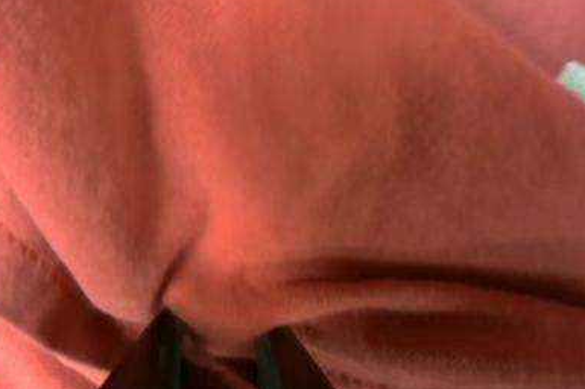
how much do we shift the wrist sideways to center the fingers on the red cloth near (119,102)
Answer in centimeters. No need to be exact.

2 centimetres to the left

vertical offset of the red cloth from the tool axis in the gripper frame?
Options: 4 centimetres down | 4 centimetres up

4 centimetres up

